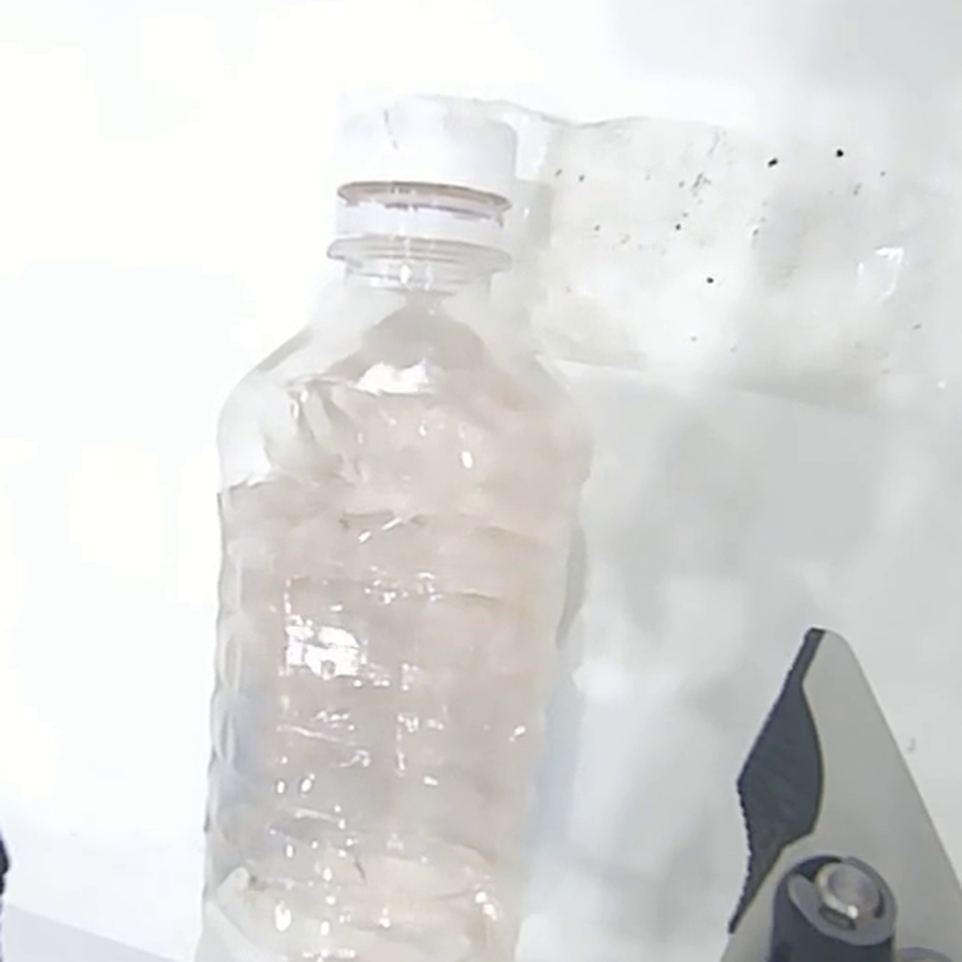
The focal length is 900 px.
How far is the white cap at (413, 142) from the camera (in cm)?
14.4
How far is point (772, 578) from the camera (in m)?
0.184
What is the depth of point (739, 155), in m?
0.165
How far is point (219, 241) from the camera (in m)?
0.191
